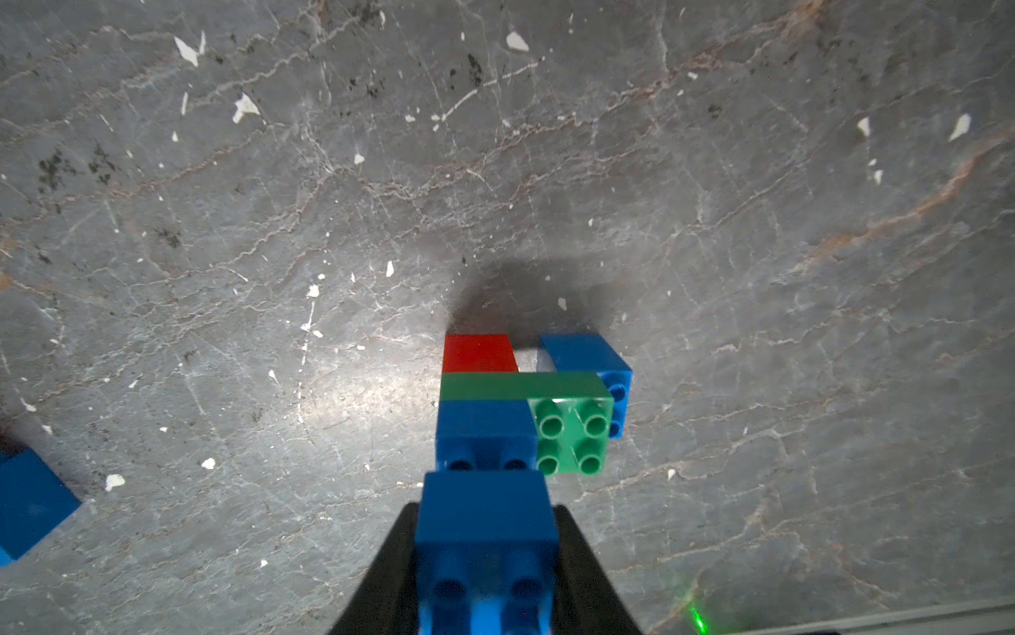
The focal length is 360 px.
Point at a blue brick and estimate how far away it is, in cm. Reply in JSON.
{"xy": [488, 538], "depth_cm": 7.3}
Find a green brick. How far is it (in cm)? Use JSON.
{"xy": [569, 400], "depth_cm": 12.7}
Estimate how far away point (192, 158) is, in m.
0.15
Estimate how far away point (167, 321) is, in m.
0.17
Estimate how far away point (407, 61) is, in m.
0.14
